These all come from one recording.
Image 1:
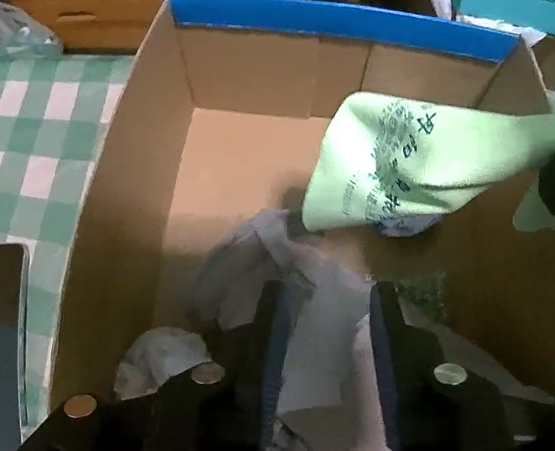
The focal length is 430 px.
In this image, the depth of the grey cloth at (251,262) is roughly 8.4 inches.
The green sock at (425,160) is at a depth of 4.7 inches.
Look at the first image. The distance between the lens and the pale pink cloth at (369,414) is 7.1 inches.
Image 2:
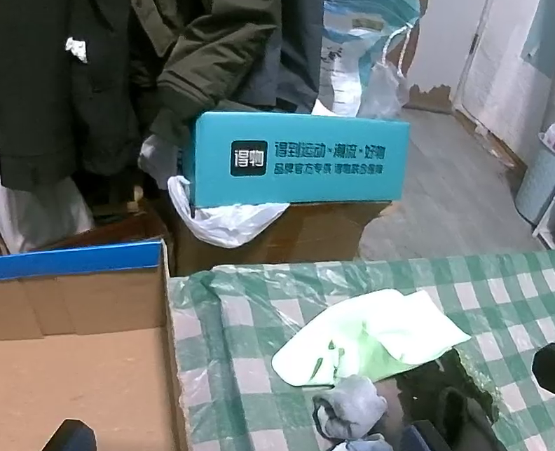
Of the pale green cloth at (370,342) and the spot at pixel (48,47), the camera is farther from the spot at pixel (48,47).
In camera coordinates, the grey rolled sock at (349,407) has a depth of 12.0 inches.
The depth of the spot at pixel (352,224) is 29.9 inches.
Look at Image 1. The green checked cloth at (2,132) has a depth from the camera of 12.5 inches.
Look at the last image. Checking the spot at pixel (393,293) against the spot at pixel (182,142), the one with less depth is the spot at pixel (393,293).
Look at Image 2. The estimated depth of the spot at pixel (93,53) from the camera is 20.9 inches.
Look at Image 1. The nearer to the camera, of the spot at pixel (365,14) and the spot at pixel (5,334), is the spot at pixel (365,14).
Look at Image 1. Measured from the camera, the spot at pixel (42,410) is 9.5 inches away.
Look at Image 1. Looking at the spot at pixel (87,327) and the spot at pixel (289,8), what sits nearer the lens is the spot at pixel (87,327).
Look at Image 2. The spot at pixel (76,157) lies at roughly 23.3 inches from the camera.
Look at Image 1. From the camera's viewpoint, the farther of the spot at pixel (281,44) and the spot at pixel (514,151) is the spot at pixel (281,44).
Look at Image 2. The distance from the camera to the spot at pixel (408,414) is 12.5 inches.
